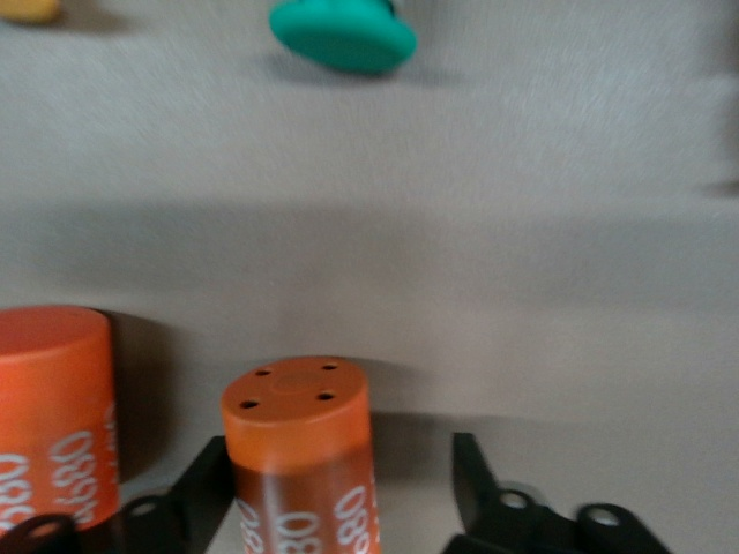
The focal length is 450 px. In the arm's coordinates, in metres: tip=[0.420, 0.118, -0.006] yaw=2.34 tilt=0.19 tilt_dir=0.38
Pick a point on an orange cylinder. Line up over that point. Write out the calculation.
Orange cylinder: at (303, 444)
Where the gripper would land: (345, 451)
Gap right in the image: about -0.005 m
Gap up in the image: about 0.029 m
Image right, in the arm's axes = (cos(yaw), sin(yaw)) = (cos(2.34), sin(2.34)) = (-0.696, 0.718)
Image up, in the arm's axes = (-sin(yaw), cos(yaw)) = (-0.718, -0.696)
Move = gap right * image right + gap up * image up = -0.005 * (-0.696, 0.718) + 0.029 * (-0.718, -0.696) = (-0.017, -0.024) m
Goal = tip + move = (0.420, 0.118) + (-0.017, -0.024) = (0.403, 0.094) m
Length of the move = sqrt((-0.017)^2 + (-0.024)^2) = 0.029 m
Already lined up (within 0.02 m)? 0.029 >= 0.02, so no
